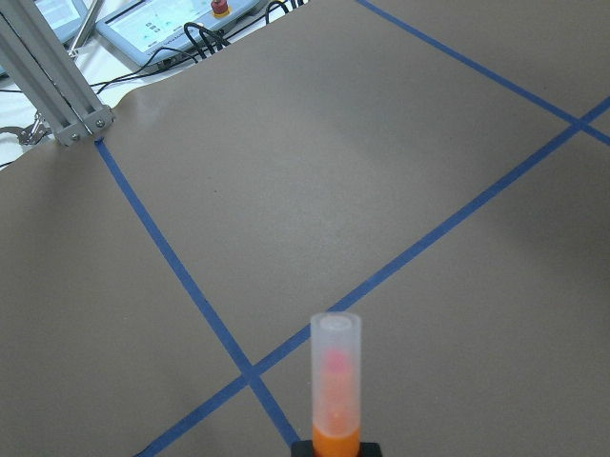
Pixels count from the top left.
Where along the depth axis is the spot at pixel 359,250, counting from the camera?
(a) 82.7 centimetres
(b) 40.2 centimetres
(b) 40.2 centimetres
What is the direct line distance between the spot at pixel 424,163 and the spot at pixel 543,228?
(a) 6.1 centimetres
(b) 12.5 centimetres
(b) 12.5 centimetres
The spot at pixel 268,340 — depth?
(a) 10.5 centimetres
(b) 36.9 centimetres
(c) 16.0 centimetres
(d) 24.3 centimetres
(b) 36.9 centimetres
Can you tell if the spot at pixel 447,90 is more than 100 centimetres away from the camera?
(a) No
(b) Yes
(a) No
